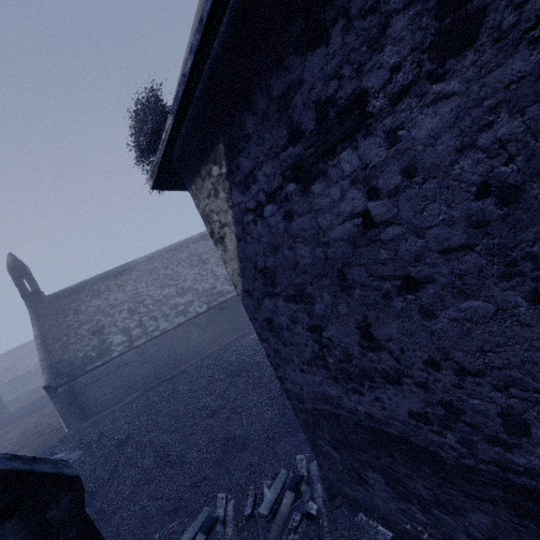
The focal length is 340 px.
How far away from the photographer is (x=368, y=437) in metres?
4.66

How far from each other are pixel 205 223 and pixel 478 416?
195 inches

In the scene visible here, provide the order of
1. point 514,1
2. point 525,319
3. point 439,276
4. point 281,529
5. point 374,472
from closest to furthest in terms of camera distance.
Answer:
point 514,1
point 525,319
point 439,276
point 374,472
point 281,529

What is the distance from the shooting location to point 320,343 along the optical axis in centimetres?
467

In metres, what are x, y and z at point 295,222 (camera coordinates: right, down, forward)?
(0.28, -0.52, 4.02)

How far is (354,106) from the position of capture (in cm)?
278

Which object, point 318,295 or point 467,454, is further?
point 318,295

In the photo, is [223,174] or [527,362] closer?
[527,362]

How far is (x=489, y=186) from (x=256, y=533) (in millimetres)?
7003

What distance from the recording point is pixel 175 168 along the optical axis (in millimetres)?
6713

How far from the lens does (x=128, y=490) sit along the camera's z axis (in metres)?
9.61

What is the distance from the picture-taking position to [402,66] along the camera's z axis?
2.38 meters

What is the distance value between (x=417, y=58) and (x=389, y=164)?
672mm

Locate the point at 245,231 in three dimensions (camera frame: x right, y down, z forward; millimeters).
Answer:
(-382, -556, 5150)

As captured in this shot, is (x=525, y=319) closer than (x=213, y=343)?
Yes

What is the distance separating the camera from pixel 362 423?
4.64 m

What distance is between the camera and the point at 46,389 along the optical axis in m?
19.9

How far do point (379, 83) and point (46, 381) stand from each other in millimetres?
24661

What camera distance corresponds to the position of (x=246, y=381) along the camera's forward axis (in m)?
14.1

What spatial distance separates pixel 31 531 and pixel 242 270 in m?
4.23

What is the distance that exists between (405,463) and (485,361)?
2250 mm

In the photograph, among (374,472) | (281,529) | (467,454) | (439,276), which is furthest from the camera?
(281,529)

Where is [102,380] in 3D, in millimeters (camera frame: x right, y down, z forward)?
(-11204, 7401, 21717)
